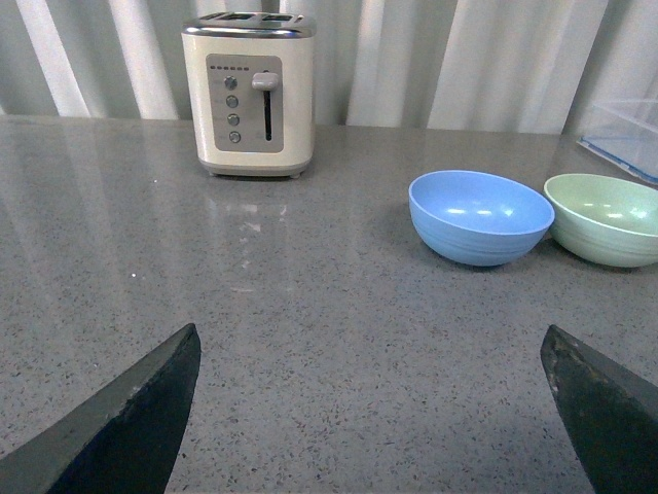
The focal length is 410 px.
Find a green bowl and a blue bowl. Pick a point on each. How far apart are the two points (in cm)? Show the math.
Green bowl: at (601, 210), depth ≈ 45.2 cm
Blue bowl: at (480, 218), depth ≈ 44.0 cm
Difference across the image ≈ 14.1 cm
Depth difference = 45.2 - 44.0 = 1.2 cm
Distance = √(difference across the image² + depth difference²) = √(14.1² + 1.2²) = 14.2 cm
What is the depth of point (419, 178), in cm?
41.6
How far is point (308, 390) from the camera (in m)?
0.265
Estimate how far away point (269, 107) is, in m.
0.480
